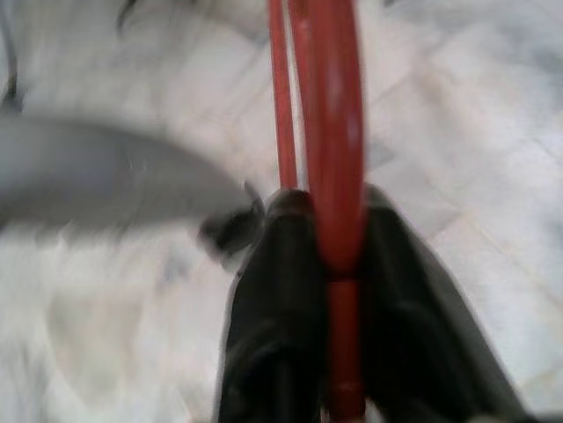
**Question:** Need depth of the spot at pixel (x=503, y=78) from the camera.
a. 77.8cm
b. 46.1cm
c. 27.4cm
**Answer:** a

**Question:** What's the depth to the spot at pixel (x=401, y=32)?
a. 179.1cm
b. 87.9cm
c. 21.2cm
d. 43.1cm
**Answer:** b

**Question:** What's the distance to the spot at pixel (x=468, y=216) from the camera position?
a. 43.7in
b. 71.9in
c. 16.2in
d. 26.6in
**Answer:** d

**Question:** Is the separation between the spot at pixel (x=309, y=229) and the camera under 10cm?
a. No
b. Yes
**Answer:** b

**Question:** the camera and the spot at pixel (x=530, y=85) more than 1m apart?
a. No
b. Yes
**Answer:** a

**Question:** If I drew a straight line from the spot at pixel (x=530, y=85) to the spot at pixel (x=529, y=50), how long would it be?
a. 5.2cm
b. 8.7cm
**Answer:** b

